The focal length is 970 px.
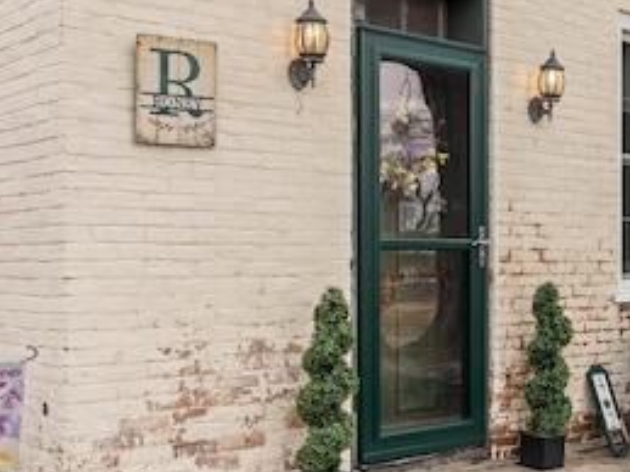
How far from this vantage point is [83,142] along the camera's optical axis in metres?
4.20

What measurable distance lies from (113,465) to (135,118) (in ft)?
4.79

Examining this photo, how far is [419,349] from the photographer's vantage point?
5.32 m

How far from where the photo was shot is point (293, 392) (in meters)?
4.70

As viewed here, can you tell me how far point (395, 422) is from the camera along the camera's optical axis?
5.19m

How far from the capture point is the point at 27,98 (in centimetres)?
442

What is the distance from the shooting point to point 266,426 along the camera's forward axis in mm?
4622

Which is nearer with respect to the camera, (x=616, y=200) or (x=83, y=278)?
(x=83, y=278)

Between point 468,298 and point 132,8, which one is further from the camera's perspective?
point 468,298

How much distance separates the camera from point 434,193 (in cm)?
543

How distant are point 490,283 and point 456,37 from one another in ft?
4.71

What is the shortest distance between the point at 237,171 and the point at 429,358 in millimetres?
1598

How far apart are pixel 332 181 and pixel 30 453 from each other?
182 cm

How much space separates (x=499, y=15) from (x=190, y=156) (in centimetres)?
215

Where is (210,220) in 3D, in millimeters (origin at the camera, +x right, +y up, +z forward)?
(-451, 68, 4482)

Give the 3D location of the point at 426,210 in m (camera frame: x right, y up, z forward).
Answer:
(0.63, 0.14, 5.39)

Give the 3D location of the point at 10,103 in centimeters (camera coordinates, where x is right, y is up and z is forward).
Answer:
(-130, 58, 457)

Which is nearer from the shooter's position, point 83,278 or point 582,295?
point 83,278

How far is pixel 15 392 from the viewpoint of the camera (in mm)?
4203

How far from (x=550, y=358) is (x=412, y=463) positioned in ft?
3.22

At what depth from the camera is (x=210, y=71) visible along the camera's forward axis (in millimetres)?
4464
